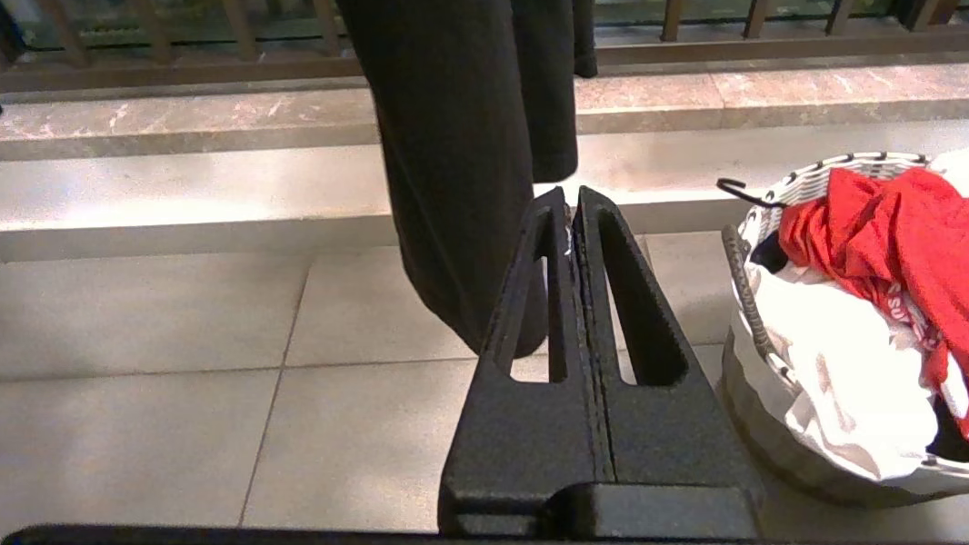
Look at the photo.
Is the 11 inches finger gap too small to fit the garment at (863, 418)? Return a boolean. -> false
As the camera sees it, how much left or right, up or down, and forward or back does the garment at (863, 418) need to travel to get to the red cloth at (891, 234)? [inches] -> right by 2.2, up by 6.3 and forward by 2.0
Could you work out how the basket at (757, 386) must move to reach the red cloth at (891, 234), in terms of the camera's left/right, up/down and forward/back? [inches] -> right by 3.6, up by 6.6 and back by 3.6
